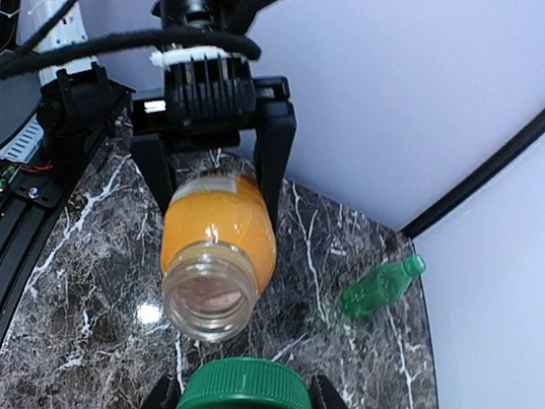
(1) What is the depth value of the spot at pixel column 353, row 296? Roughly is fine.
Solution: About 53 cm.
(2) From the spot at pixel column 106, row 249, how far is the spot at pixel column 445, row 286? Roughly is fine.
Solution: roughly 68 cm
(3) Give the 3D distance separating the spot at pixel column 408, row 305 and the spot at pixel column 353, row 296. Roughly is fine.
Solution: They're about 20 cm apart.
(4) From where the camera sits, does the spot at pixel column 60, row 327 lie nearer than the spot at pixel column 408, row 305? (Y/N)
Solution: Y
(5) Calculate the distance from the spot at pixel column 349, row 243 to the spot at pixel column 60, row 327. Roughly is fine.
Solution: Around 53 cm, point to point.
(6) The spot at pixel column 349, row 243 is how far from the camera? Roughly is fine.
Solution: Roughly 67 cm.
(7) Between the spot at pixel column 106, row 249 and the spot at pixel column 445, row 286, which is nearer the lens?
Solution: The spot at pixel column 106, row 249, by the look of it.
